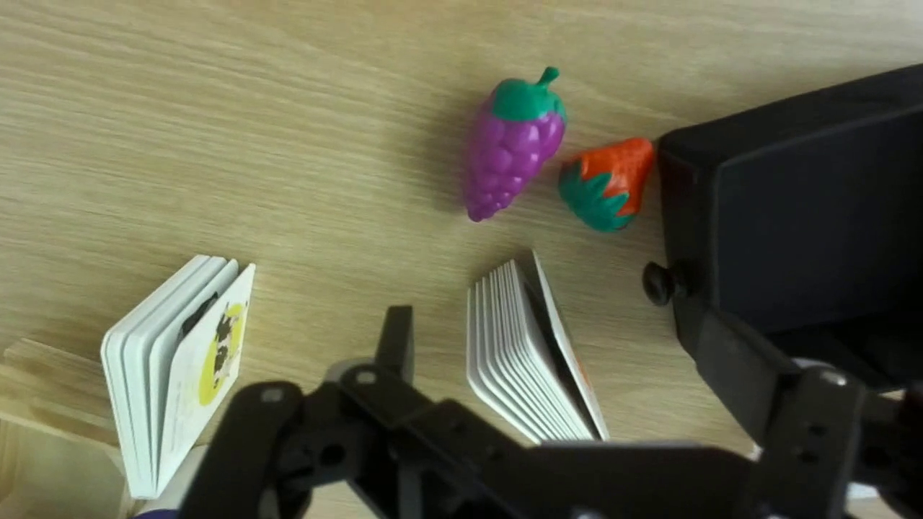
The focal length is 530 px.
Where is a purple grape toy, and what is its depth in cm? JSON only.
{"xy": [517, 132], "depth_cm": 23.9}
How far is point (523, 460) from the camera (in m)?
0.083
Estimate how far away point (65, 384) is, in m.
0.307
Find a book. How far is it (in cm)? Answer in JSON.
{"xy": [171, 348], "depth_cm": 23.9}
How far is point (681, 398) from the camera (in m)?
0.351
